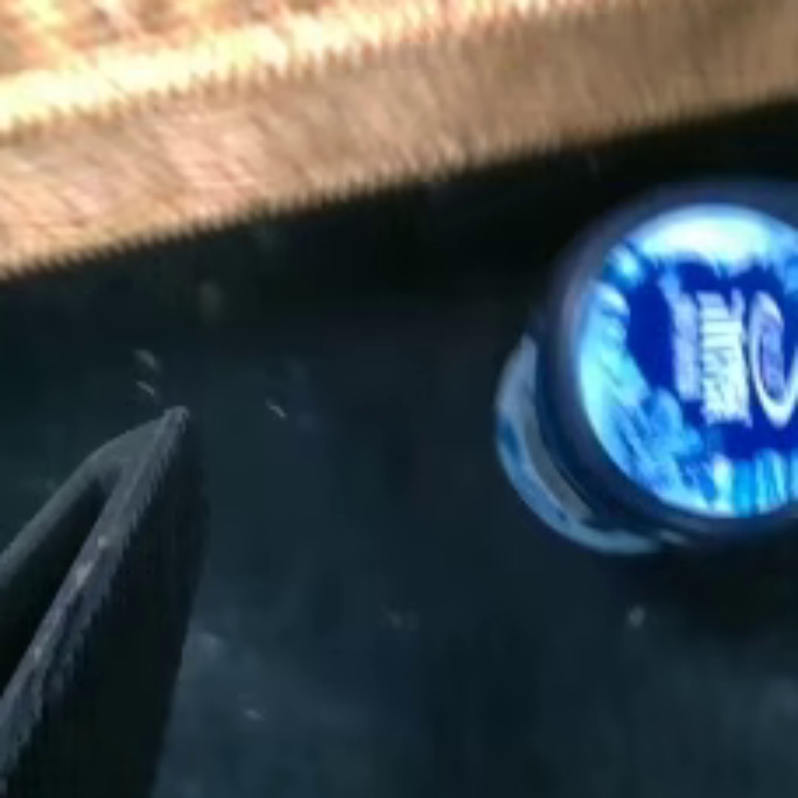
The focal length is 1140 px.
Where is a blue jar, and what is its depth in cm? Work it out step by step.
Position in the image: (698, 376)
Opposite edges: (694, 187), (694, 544)
Size in the image = 544 - 187 = 357 px
Actual size ≈ 4.8 cm
Depth = focal length × actual size / size in the image = 1140 × 4.8 / 357 = 15.3 cm
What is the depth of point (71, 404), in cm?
22.0
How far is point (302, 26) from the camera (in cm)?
16.2
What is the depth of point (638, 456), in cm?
14.9
